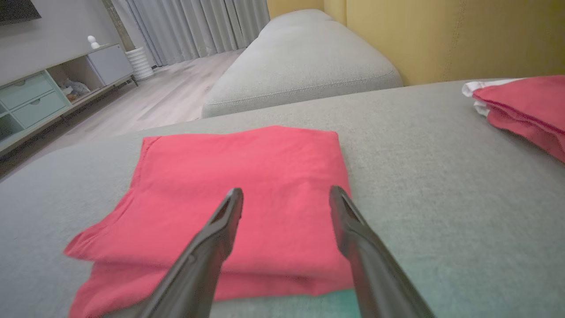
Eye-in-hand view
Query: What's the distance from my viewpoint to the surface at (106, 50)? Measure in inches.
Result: about 87.6 in
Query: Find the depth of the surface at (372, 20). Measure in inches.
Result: about 31.5 in
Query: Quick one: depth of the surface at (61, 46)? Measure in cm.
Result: about 204.0 cm
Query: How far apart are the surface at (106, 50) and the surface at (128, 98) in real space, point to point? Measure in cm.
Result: about 56.2 cm
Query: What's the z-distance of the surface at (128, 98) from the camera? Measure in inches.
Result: about 89.7 in
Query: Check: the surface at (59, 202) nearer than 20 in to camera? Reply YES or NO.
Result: YES
